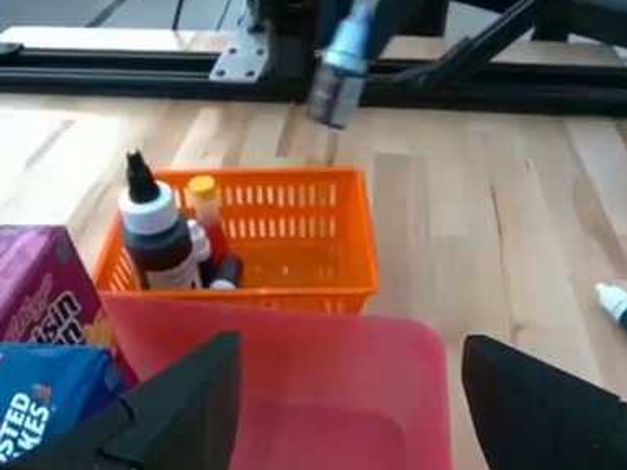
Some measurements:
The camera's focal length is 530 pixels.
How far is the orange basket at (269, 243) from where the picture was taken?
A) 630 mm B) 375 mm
B
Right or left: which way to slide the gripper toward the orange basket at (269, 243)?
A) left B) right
A
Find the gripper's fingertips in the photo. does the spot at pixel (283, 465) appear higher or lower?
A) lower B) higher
A
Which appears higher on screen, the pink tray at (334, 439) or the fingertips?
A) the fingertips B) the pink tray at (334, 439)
A
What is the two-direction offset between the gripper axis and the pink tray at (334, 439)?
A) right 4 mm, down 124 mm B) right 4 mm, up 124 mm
A
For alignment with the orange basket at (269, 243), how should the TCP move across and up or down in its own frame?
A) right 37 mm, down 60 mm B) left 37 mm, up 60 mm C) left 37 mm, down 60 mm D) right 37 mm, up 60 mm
C
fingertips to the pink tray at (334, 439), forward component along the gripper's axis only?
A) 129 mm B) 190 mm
A
